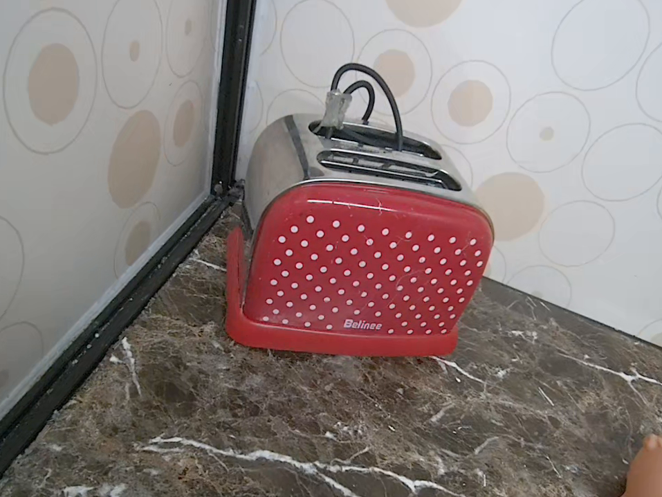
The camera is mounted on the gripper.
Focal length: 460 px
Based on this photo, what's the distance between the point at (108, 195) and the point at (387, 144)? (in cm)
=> ~30.8 cm
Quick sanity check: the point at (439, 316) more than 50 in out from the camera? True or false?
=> False
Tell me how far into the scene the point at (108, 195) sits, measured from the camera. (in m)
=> ~0.506 m
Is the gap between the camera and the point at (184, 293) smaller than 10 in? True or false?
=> False
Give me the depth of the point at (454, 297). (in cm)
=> ~50.2 cm
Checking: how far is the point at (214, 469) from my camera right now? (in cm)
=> ~39.0 cm
